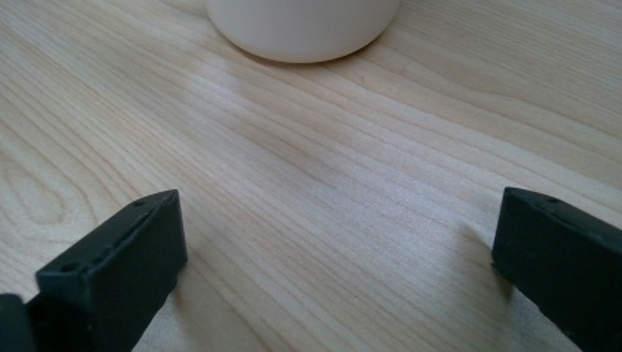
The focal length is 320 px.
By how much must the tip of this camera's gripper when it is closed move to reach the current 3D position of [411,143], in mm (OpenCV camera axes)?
(27, -20, 1)

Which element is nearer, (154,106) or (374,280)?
(374,280)

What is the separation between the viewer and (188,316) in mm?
88

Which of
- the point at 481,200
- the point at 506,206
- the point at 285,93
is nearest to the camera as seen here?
the point at 506,206

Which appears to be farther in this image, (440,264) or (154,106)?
(154,106)

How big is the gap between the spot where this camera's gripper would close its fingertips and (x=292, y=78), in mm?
52

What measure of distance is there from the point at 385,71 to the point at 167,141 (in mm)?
88

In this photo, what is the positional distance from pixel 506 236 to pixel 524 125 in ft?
0.196

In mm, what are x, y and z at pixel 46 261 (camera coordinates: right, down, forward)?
(-78, 25, 94)

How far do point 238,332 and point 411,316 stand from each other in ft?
0.156

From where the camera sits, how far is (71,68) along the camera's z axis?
0.130 m

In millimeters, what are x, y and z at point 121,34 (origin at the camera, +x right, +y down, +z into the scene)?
(-83, -63, 139)

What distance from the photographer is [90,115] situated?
119 millimetres

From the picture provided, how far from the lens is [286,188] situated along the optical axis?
105mm

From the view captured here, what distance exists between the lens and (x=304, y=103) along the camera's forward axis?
121mm

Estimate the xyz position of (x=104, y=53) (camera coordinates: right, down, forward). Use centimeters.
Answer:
(-8.7, -5.2, 13.4)

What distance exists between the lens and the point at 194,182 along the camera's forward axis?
0.348ft

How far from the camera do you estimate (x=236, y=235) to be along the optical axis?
0.322 ft

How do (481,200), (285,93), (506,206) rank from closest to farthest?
(506,206)
(481,200)
(285,93)

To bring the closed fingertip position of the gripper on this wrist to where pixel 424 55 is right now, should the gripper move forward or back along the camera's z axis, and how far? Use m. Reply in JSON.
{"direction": "forward", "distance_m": 0.021}

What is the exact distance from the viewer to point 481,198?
0.340 ft

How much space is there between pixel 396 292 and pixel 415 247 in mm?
15

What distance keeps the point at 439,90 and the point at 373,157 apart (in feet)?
0.138

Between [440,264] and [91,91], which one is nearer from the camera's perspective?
[440,264]

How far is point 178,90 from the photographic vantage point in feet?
0.408

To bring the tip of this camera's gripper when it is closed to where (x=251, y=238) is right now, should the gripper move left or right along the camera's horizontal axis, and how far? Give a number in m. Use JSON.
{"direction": "left", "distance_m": 0.027}

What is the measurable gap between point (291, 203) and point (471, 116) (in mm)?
75
